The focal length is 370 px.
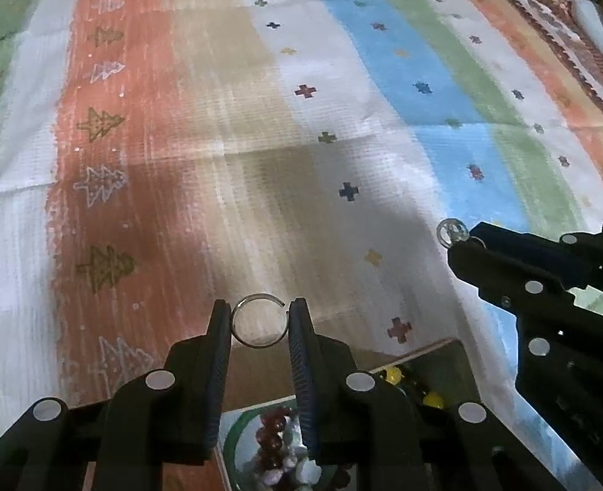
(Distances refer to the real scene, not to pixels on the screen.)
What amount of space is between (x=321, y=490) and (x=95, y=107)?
1.126 ft

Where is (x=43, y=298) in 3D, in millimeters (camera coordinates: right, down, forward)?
(-171, 39, 203)

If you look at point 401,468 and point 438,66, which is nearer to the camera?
point 401,468

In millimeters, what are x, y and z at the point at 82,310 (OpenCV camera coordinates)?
(-139, 45, 207)

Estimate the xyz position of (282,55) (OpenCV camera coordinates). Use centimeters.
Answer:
(-1.5, -19.4, 34.4)

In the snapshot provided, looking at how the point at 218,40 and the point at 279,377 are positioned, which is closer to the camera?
the point at 279,377

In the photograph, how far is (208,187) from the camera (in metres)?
0.267

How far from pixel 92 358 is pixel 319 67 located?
1.078 feet

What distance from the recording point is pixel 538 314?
101 mm

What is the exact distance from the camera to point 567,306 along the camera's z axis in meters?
0.099

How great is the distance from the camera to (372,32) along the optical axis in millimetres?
397

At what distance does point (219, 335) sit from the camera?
0.100m

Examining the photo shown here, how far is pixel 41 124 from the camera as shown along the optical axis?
25.3cm

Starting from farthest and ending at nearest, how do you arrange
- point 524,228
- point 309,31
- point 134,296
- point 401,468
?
point 309,31 > point 524,228 > point 134,296 > point 401,468

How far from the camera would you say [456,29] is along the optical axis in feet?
1.511

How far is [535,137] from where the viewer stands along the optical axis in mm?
391

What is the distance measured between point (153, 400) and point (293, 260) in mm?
193

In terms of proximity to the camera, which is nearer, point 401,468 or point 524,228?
point 401,468

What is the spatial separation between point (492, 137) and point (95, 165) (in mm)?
395

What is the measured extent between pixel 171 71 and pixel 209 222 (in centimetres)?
16.6

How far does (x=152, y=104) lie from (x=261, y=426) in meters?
0.268

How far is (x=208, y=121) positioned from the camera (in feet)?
0.957

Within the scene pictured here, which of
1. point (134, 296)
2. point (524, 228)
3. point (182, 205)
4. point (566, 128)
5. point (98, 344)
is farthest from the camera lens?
point (566, 128)
